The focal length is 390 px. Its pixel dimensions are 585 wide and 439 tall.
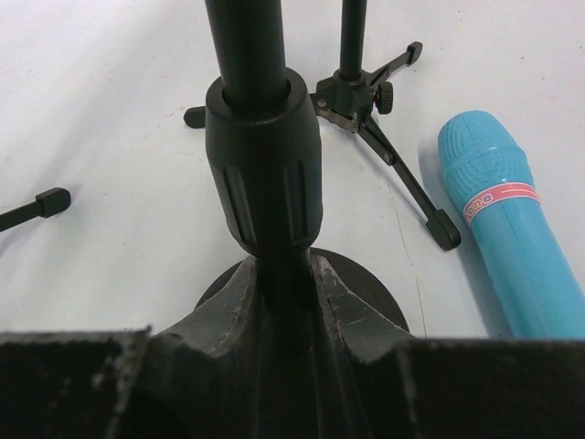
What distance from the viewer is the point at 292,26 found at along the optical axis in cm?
40.7

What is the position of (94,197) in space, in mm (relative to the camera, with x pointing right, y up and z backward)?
(-137, 15, -269)

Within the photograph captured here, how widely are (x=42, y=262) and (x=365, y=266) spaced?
194mm

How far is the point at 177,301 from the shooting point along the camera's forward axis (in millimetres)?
215

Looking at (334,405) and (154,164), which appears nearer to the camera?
(334,405)

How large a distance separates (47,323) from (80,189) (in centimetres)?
10.1

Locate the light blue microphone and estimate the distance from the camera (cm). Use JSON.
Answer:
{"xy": [528, 265], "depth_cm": 18.3}

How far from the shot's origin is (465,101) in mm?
312

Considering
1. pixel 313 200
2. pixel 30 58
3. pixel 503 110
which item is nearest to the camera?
pixel 313 200

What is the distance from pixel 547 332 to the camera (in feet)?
0.549

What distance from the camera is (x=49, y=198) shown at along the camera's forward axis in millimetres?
249

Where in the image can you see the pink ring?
[515, 190]

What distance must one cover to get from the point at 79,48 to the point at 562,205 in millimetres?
456

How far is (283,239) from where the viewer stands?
0.094 m

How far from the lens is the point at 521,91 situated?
31.7cm

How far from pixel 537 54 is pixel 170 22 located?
0.369 m

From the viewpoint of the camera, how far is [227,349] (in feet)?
0.223

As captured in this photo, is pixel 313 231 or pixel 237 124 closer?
pixel 237 124

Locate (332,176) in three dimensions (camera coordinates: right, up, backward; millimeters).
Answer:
(27, 30, -269)
